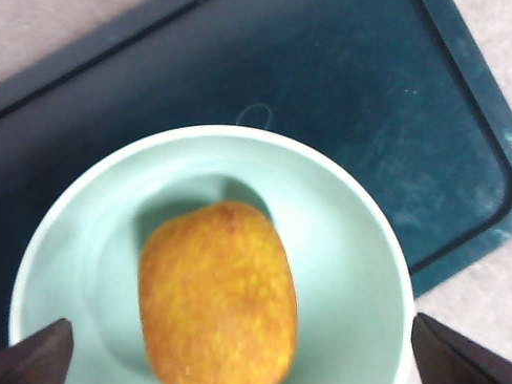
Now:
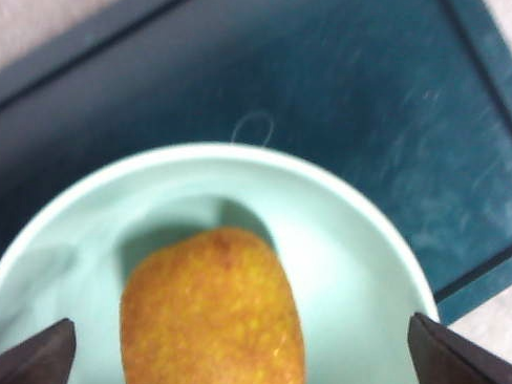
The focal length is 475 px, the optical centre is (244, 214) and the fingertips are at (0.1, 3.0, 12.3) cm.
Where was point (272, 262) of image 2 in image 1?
[269, 230]
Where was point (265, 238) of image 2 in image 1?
[264, 211]
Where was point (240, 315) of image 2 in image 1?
[242, 271]
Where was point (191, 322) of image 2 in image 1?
[200, 277]
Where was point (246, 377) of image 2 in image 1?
[246, 323]
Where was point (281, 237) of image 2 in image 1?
[277, 211]
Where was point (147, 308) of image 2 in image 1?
[162, 265]
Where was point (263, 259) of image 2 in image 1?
[262, 227]
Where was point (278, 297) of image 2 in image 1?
[274, 258]
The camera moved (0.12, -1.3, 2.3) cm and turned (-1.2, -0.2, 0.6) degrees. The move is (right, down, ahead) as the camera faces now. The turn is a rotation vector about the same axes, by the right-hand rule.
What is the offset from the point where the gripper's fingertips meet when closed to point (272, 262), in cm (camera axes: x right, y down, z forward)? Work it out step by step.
Same point in image 1: (269, 230)
Lens distortion: small
Corrected for the turn = (269, 230) rotated by (1.2, 0.2, -0.6) degrees = (271, 220)
Disparity in y = 220 − 262 = -42 px
Pixels from centre = 220 − 214 = 6 px
Depth = (focal length × move down − pixels from centre × move ahead) ÷ disparity = (475 × (-1.3) − 6 × 2.3) ÷ (-42) = (-617.5 − 13.8) ÷ (-42) = -631.3 ÷ (-42) = 15.0 cm
Right of the camera = (x − centre x) × depth ÷ focal length = (272 − 244) × 15.0 ÷ 475 = 0.9 cm
Down from the camera = (y − centre y) × depth ÷ focal length = (262 − 214) × 15.0 ÷ 475 = 1.5 cm
From the fingertips = (right, down, depth) − fingertips = (0.9, 1.5, 15.0) − (0.1, 3.0, 12.3) = (0.8, -1.5, 2.7) cm
Between the fingers? no
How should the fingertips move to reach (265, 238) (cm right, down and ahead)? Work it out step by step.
Same point in image 1: (264, 211)
Lens distortion: small
Corrected for the turn = (264, 211) rotated by (1.2, 0.2, -0.6) degrees = (266, 201)
Disparity in y = 201 − 238 = -37 px
Pixels from centre = 201 − 214 = -13 px
Depth = (focal length × move down − pixels from centre × move ahead) ÷ disparity = (475 × (-1.3) − (-13) × 2.3) ÷ (-37) = (-617.5 − (-29.9)) ÷ (-37) = -587.6 ÷ (-37) = 15.9 cm
Right of the camera = (x − centre x) × depth ÷ focal length = (265 − 244) × 15.9 ÷ 475 = 0.7 cm
Down from the camera = (y − centre y) × depth ÷ focal length = (238 − 214) × 15.9 ÷ 475 = 0.8 cm
From the fingertips = (right, down, depth) − fingertips = (0.7, 0.8, 15.9) − (0.1, 3.0, 12.3) = (0.6, -2.2, 3.6) cm
Between the fingers? no
